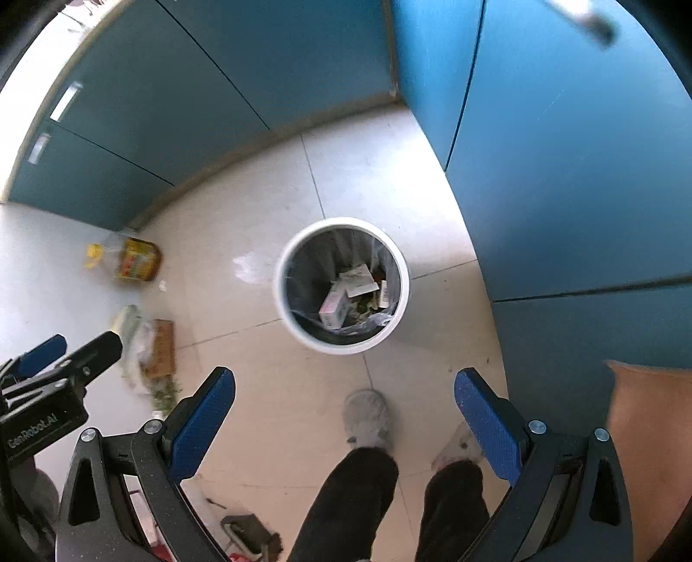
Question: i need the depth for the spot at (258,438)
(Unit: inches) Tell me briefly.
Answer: Close to 30.2 inches.

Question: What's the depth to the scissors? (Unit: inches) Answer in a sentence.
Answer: I can't see the scissors here.

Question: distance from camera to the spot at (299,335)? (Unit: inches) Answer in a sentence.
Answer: It's roughly 19.2 inches from the lens.

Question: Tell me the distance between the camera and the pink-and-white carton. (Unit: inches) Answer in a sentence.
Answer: The pink-and-white carton sits about 22.1 inches away.

